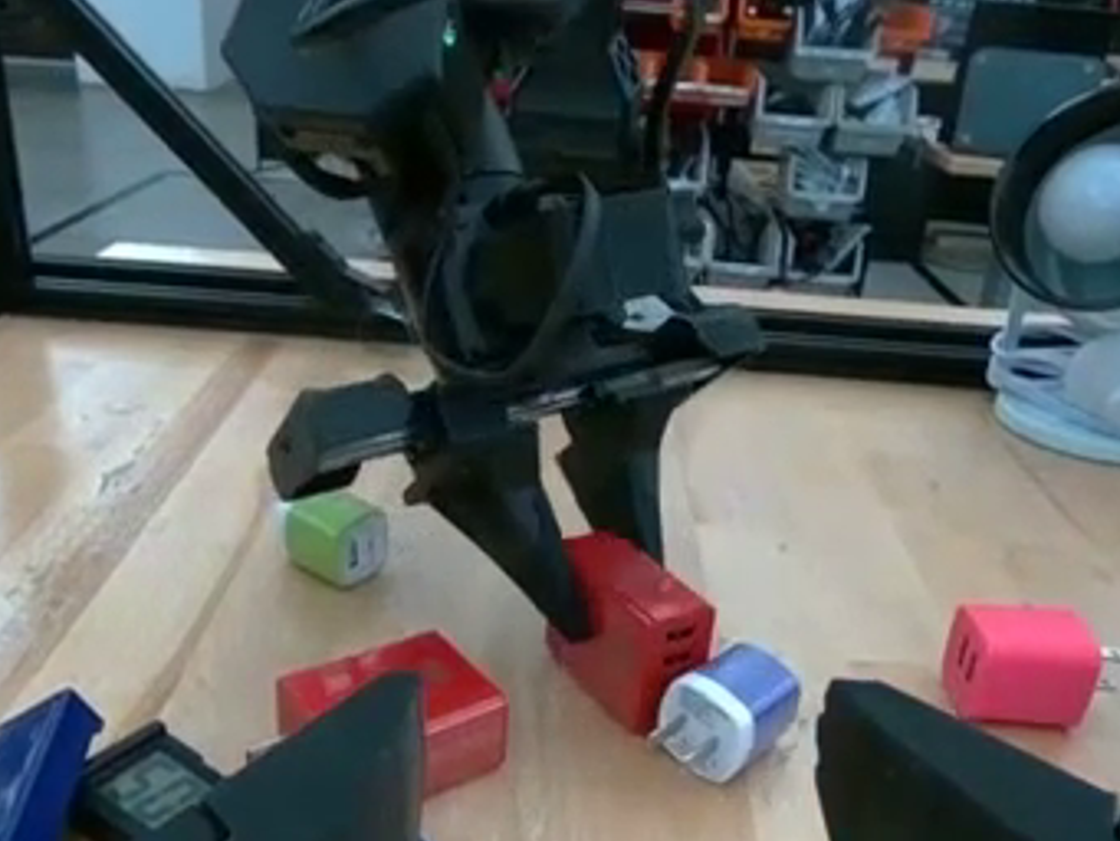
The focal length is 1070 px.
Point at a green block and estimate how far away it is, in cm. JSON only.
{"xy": [336, 537], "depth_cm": 40.5}
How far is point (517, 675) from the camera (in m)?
0.375
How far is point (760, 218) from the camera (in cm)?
226.8
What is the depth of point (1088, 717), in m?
0.371
